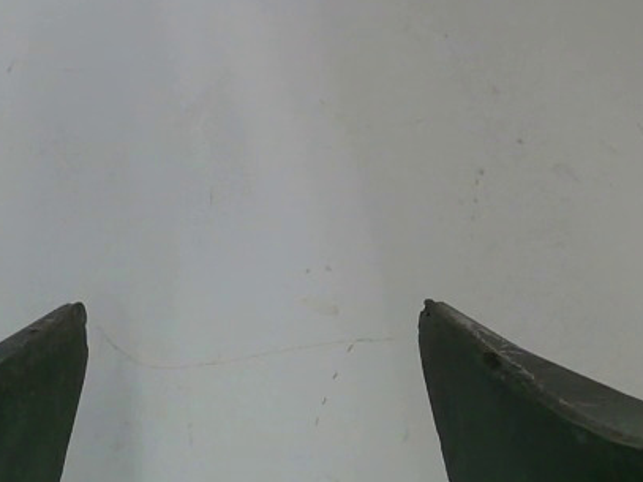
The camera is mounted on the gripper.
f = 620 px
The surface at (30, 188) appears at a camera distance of 359 mm.
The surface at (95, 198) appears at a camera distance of 364 mm.
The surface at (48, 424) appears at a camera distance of 118 mm.
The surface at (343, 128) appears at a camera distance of 433 mm.
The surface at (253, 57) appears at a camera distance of 456 mm.
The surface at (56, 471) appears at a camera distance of 122 mm.
